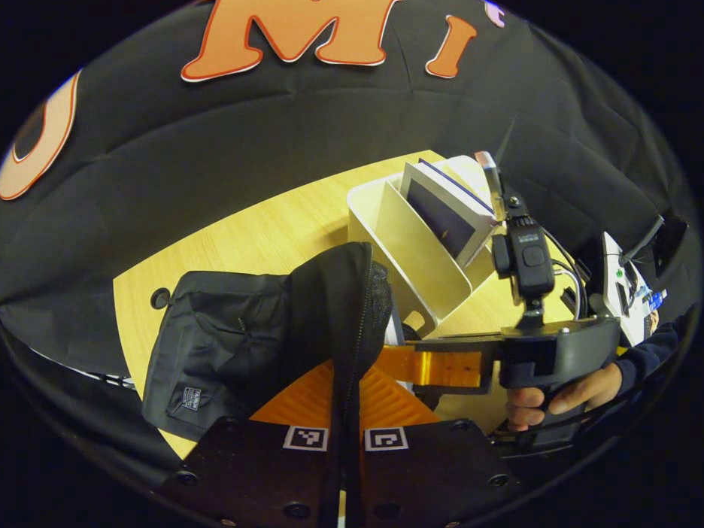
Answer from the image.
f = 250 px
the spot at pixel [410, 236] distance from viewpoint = 39.1 cm
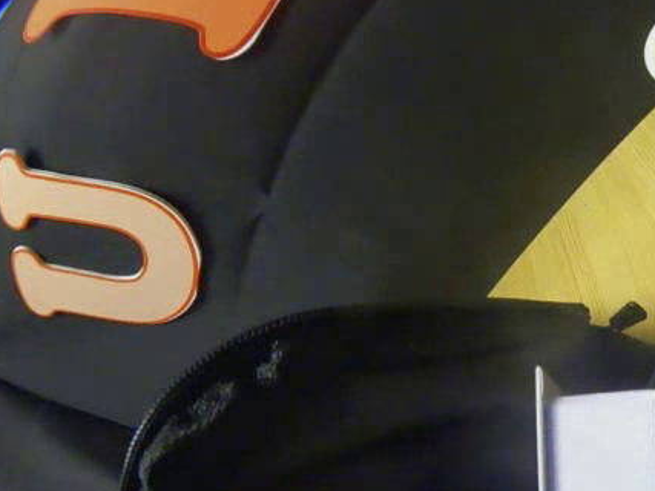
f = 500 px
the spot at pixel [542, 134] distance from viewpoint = 45.2 cm
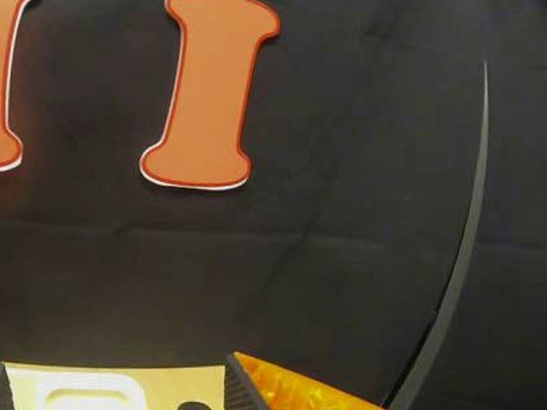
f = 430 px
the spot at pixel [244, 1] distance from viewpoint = 51.6 cm
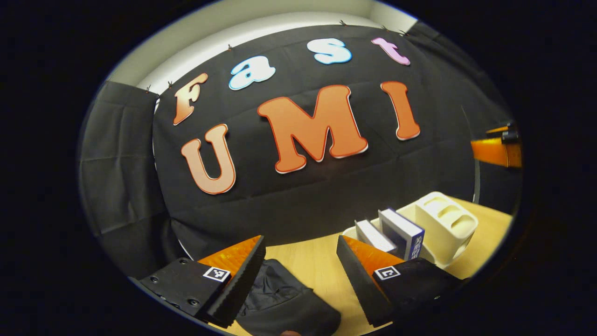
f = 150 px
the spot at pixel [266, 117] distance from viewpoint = 53.9 cm
